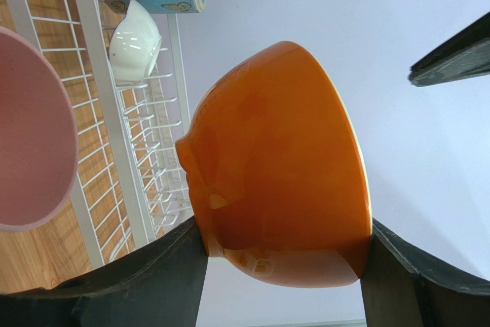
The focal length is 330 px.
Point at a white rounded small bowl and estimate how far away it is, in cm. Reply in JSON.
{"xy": [134, 46], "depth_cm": 35.6}
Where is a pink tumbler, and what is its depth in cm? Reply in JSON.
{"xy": [17, 118], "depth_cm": 17.5}
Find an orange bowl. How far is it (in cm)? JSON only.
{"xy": [269, 152], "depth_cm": 10.9}
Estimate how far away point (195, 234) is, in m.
0.122
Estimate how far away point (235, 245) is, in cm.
12.0
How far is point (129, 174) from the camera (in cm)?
30.4
